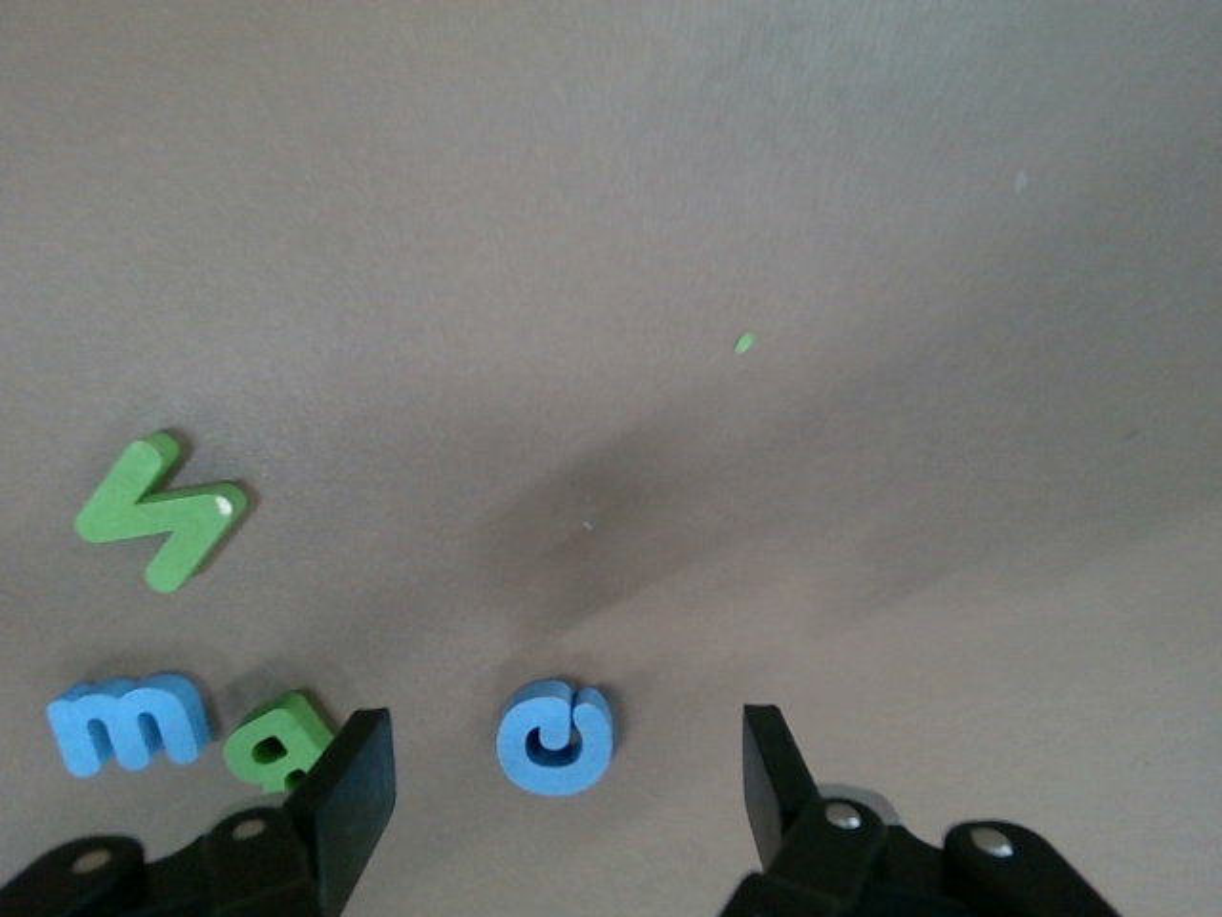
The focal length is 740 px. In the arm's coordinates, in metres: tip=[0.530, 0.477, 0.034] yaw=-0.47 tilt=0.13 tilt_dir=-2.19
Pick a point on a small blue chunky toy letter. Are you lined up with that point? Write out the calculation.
Small blue chunky toy letter: at (558, 734)
Spot straight below the gripper: (576, 650)
Gap right in the image ≈ -0.006 m
Gap up in the image ≈ -0.020 m
Image right, in the arm's axes = (cos(yaw), sin(yaw)) = (cos(-0.47), sin(-0.47)) = (0.892, -0.453)
Image up, in the arm's axes = (-sin(yaw), cos(yaw)) = (0.453, 0.892)
Move = gap right × image right + gap up × image up = -0.006 × (0.892, -0.453) + (-0.020) × (0.453, 0.892) = (-0.014, -0.015) m
Target = tip + move = (0.530, 0.477) + (-0.014, -0.015) = (0.516, 0.462) m
Distance to move = √((-0.014)² + (-0.015)²) = 0.021 m
Lined up (within 0.02 m)? 0.021 ≥ 0.02, so no
